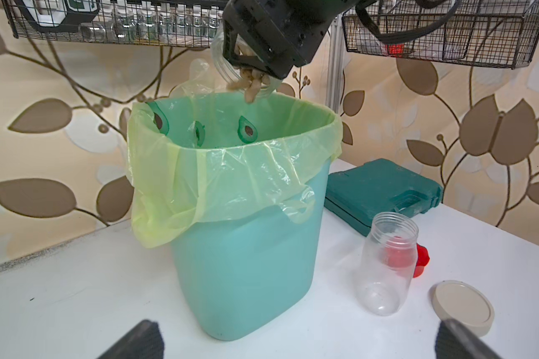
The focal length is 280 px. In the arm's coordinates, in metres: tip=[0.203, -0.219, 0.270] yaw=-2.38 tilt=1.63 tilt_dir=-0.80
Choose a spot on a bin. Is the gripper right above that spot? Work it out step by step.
Bin: pixel (246, 263)
Where the gripper would land: below the picture
Error right in the picture ≈ -0.052 m
Error up in the picture ≈ 0.181 m
Picture right, in the arm's axes = (cos(yaw), sin(yaw)) = (cos(-2.38), sin(-2.38)) = (-0.724, -0.690)
Picture up, in the arm's axes = (-sin(yaw), cos(yaw)) = (0.690, -0.724)
Move = error right · picture right + error up · picture up = -0.052 · (-0.724, -0.690) + 0.181 · (0.690, -0.724) = (0.163, -0.095) m
New position = tip + move = (0.203, -0.219) + (0.163, -0.095) = (0.366, -0.314) m
Length of the move = √(0.163² + (-0.095)²) = 0.189 m
Lined up (within 0.02 m)? 0.189 ≥ 0.02, so no
